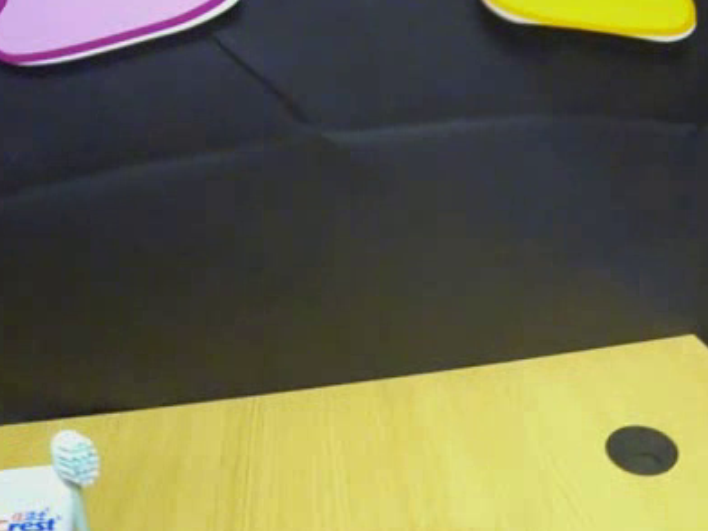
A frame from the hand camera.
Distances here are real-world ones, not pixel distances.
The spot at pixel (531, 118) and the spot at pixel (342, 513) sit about 0.310 m from each other.
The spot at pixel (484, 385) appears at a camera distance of 0.446 m.
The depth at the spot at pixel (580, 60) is 0.349 m.
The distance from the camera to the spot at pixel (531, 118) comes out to 0.365 m.
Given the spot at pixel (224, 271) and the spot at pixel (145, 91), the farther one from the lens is the spot at pixel (224, 271).
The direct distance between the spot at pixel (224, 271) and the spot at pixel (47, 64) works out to 0.195 m.
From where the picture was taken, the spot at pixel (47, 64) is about 0.290 m away.
